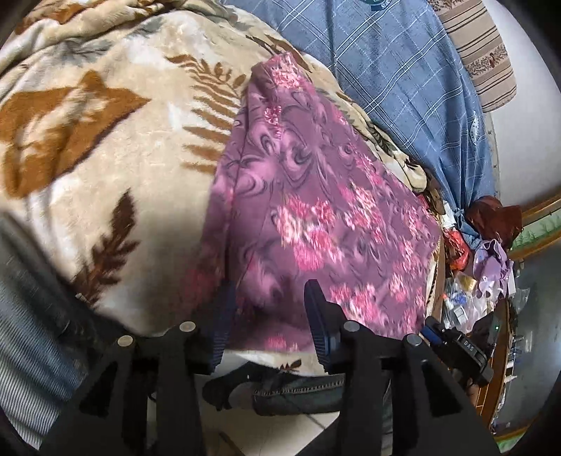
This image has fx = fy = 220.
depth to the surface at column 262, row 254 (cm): 13.0
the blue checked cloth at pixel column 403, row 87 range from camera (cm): 37.3
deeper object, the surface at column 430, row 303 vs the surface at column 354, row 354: surface at column 430, row 303
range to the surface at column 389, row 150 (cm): 45.2
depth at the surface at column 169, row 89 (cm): 12.6
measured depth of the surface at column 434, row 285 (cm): 43.4
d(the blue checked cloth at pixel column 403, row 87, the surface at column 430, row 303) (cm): 53.7
